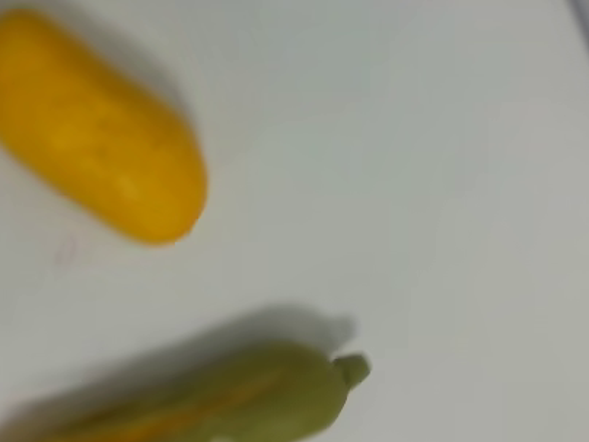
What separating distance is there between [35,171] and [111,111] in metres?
0.042

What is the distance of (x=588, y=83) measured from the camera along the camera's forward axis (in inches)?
18.41

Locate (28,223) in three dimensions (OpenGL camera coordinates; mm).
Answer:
(-116, -1, -379)

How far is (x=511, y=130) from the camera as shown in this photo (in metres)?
0.455

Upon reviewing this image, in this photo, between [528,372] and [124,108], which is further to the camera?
[528,372]

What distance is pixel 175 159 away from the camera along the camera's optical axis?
1.134ft

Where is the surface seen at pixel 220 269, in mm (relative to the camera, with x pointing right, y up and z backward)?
(-34, -22, -411)

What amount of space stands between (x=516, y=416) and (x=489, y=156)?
0.139 m

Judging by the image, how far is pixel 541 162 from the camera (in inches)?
18.25

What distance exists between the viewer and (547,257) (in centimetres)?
47.2

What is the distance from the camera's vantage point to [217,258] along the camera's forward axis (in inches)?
16.12

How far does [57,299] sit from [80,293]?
1.0 centimetres

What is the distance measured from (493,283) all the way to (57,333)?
0.724 ft

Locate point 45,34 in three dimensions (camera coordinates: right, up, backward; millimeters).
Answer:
(-96, 72, -336)

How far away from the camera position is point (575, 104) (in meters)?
0.467

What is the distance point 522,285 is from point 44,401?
24.7 cm

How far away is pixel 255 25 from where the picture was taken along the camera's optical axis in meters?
0.403

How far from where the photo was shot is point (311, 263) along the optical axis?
426 mm

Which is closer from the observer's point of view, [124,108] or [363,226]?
[124,108]

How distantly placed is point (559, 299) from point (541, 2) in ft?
0.513

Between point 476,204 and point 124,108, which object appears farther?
point 476,204
